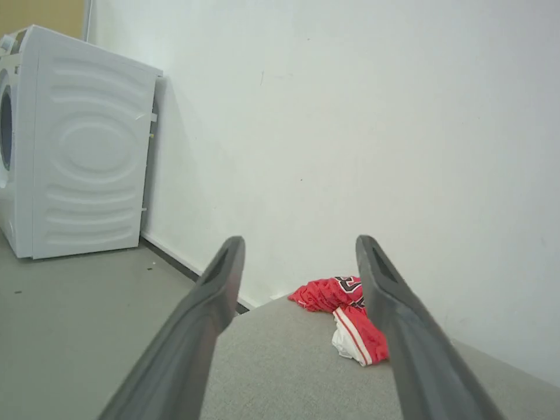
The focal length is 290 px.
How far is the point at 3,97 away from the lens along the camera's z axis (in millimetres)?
1205

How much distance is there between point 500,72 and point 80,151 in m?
1.46

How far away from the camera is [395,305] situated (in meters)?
0.07

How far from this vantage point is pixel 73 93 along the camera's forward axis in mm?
1155

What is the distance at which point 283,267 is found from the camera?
986mm

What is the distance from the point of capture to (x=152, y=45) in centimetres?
145.0

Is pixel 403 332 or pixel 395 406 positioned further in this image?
pixel 395 406

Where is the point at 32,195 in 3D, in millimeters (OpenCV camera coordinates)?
(-967, -57, 1192)

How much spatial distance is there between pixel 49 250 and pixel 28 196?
0.26 m

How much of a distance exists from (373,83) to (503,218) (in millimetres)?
452

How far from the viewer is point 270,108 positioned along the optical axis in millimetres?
969

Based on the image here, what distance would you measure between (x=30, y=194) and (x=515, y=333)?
1.63 metres

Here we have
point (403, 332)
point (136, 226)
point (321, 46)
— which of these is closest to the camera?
point (403, 332)

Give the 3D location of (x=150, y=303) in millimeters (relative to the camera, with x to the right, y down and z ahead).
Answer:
(-482, 347, 1129)

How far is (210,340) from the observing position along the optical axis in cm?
7.6

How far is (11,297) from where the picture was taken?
40.83 inches

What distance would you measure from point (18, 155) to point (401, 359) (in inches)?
57.44

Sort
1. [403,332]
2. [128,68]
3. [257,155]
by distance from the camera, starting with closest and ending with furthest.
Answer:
[403,332]
[257,155]
[128,68]

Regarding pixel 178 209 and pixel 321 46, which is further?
pixel 178 209

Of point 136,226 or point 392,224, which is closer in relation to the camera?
point 392,224

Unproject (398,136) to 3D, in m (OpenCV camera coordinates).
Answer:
(0.297, -0.187, 0.698)

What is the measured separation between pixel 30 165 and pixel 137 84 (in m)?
0.52

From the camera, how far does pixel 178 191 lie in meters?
1.38
